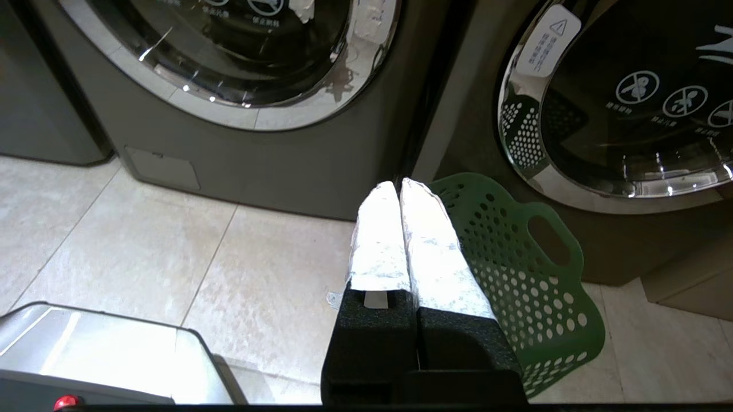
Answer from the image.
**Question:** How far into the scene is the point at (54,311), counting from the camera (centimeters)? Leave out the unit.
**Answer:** 54.3

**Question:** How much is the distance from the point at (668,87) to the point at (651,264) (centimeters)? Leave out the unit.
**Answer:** 57.0

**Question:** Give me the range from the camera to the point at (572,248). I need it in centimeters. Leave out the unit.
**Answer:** 62.5

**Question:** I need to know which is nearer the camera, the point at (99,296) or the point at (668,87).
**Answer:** point at (668,87)

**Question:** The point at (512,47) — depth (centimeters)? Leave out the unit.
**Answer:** 53.6

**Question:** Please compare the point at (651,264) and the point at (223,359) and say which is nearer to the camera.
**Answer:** point at (223,359)

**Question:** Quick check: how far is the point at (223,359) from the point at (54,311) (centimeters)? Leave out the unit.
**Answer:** 32.7

